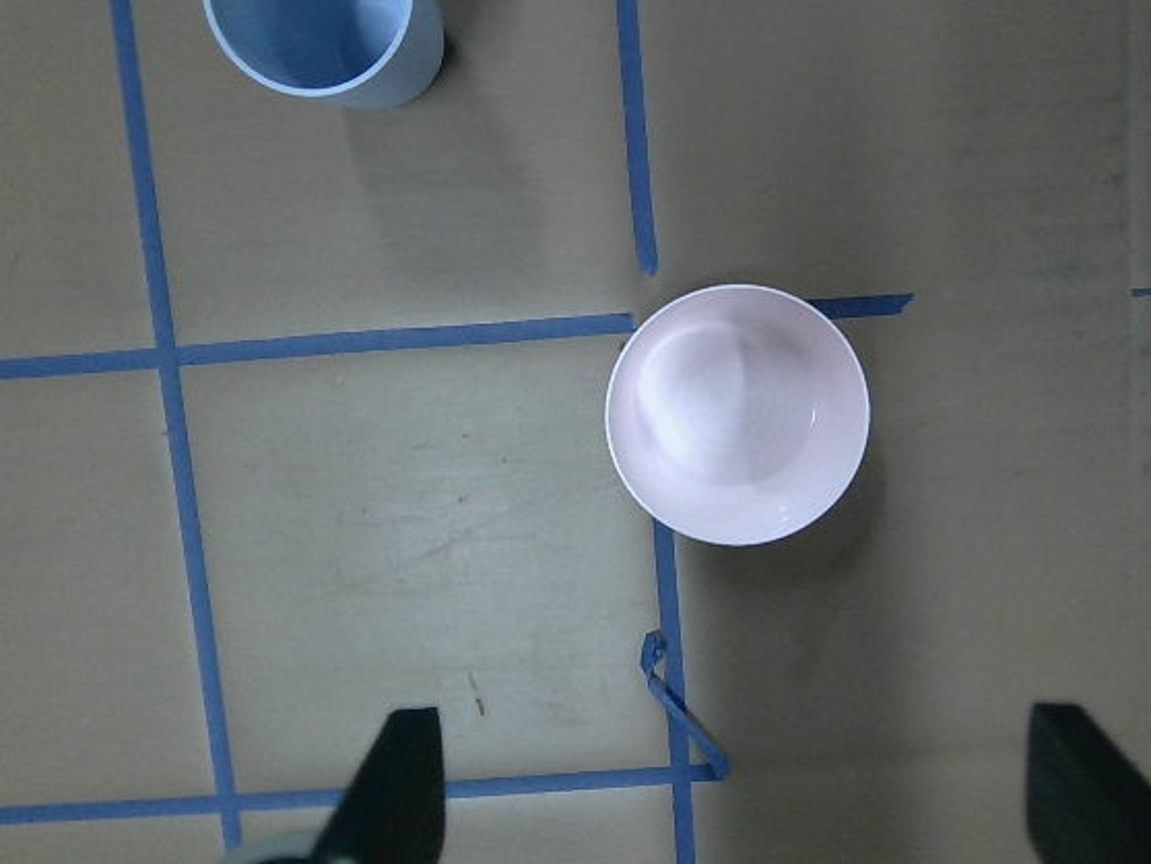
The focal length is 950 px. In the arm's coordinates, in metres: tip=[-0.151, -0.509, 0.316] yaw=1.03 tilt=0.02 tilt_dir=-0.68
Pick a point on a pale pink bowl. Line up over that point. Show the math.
Pale pink bowl: pixel (739, 417)
Where the gripper would land: (692, 409)
Error right in the picture ≈ 0.023 m
Error up in the picture ≈ -0.005 m
Picture right, in the arm's axes = (cos(yaw), sin(yaw)) = (cos(1.03), sin(1.03)) = (0.515, 0.857)
Picture up, in the arm's axes = (-sin(yaw), cos(yaw)) = (-0.857, 0.515)
Move = error right × picture right + error up × picture up = 0.023 × (0.515, 0.857) + (-0.005) × (-0.857, 0.515) = (0.016, 0.017) m
Goal = tip + move = (-0.151, -0.509) + (0.016, 0.017) = (-0.135, -0.492) m
Distance to move = √(0.016² + 0.017²) = 0.023 m
Already lined up (within 0.02 m)? 0.023 ≥ 0.02, so no
